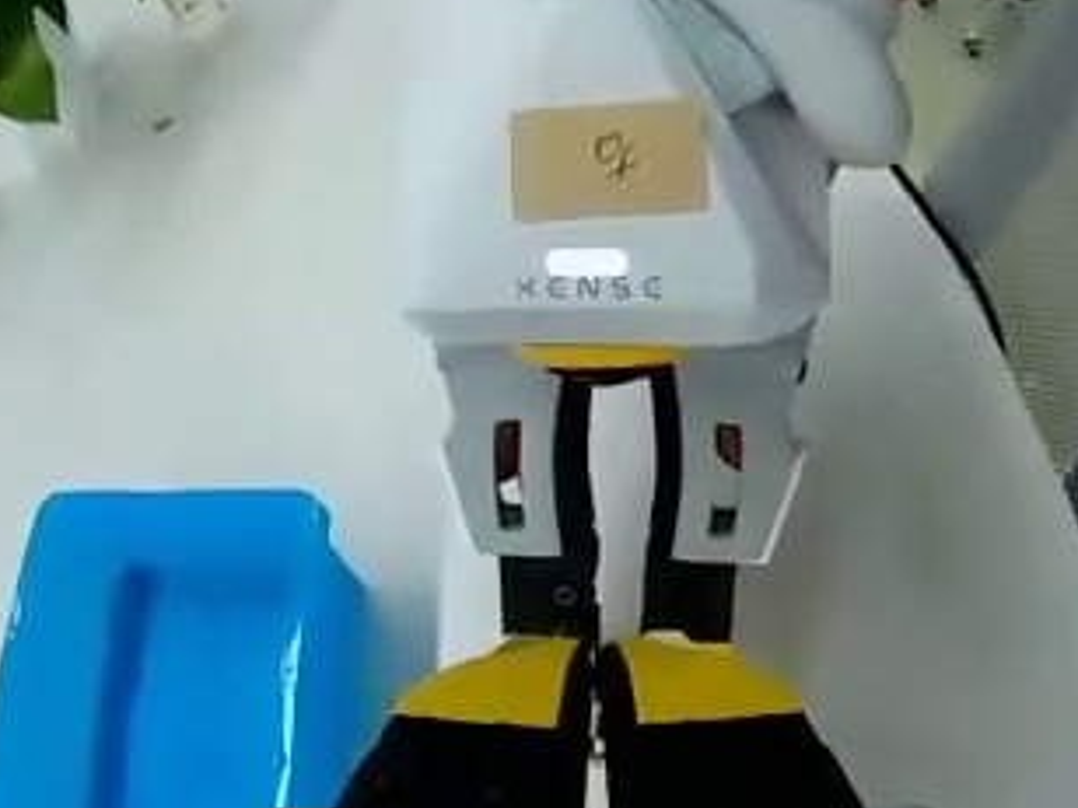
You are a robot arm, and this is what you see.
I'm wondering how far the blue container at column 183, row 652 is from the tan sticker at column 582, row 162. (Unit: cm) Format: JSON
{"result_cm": 23.9}
